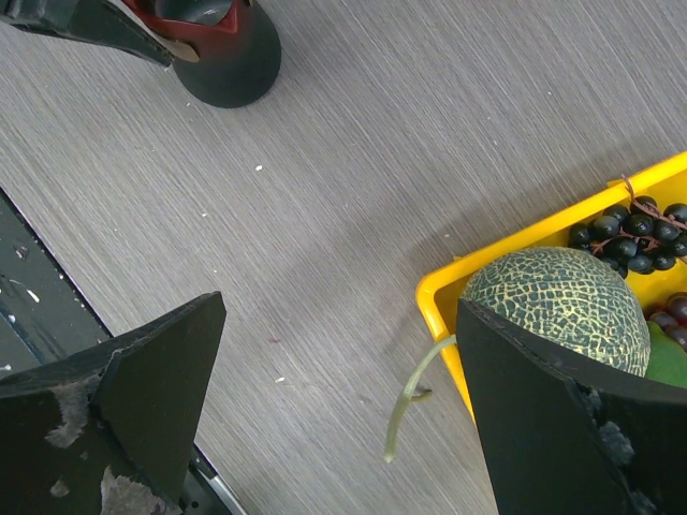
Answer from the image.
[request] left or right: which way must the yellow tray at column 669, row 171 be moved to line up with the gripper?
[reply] Left
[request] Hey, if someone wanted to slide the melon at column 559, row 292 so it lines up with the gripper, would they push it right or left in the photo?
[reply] Left
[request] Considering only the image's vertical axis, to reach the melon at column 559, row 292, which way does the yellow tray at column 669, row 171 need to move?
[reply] Down
